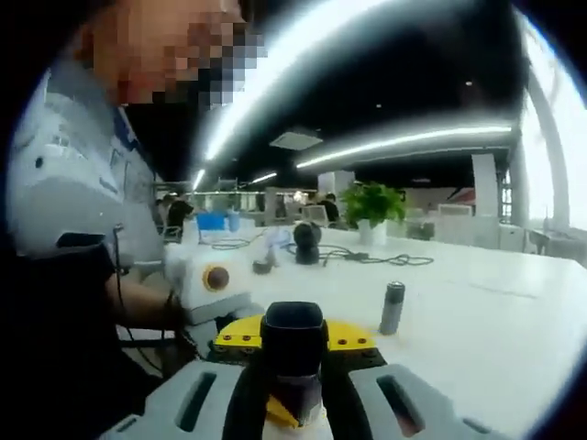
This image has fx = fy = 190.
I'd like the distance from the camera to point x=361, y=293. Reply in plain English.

From the viewpoint of this photo, point x=361, y=293 is 39.4 cm away.

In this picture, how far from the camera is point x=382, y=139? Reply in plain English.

Point x=382, y=139 lies at roughly 365.0 cm from the camera.

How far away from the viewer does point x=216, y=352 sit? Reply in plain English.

The camera is separated from point x=216, y=352 by 6.2 cm.

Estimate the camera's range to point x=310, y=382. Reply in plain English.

Point x=310, y=382 appears at a camera distance of 8.1 cm.

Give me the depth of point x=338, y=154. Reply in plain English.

Looking through the camera, point x=338, y=154 is about 447.2 cm away.

